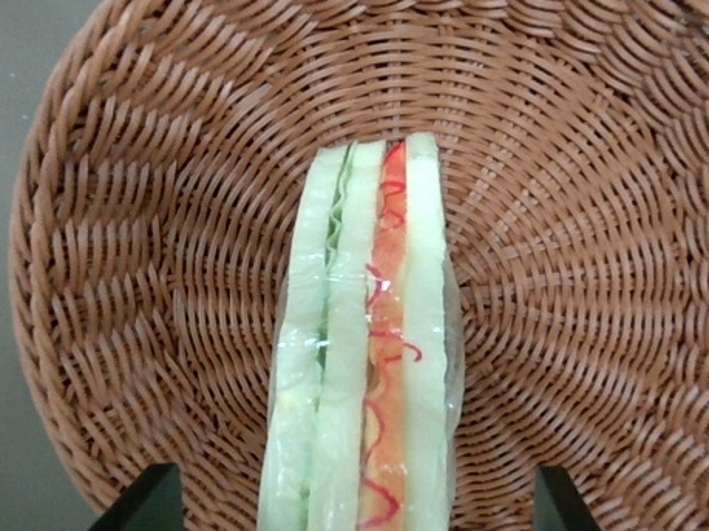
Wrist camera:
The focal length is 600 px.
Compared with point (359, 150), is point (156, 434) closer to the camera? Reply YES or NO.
NO
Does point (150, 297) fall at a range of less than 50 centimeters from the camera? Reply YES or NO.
YES
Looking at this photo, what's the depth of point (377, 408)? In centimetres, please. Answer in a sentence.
Point (377, 408) sits 16.2 centimeters from the camera.
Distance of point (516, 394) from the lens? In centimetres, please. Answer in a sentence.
Relative to the camera, point (516, 394) sits at a depth of 24.9 centimeters.
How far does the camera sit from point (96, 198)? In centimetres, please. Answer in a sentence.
The distance from the camera to point (96, 198) is 23.0 centimeters.
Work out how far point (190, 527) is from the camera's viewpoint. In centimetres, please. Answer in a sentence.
The estimated depth of point (190, 527) from the camera is 24.7 centimeters.
